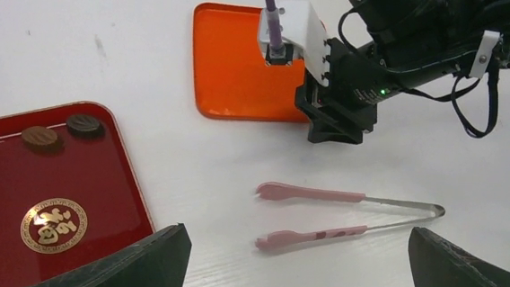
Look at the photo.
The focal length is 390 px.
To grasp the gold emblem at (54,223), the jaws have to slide left.
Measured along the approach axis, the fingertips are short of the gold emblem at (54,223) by 12.3 centimetres.
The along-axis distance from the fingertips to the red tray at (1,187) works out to 14.8 centimetres.
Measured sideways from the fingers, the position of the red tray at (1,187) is 29.4 centimetres left.
